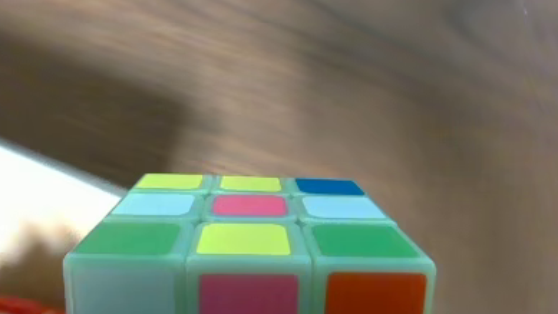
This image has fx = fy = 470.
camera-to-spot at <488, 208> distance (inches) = 13
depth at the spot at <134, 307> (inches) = 3
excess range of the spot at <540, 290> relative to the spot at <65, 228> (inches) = 2
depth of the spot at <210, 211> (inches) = 4
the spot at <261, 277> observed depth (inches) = 3
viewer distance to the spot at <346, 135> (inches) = 12
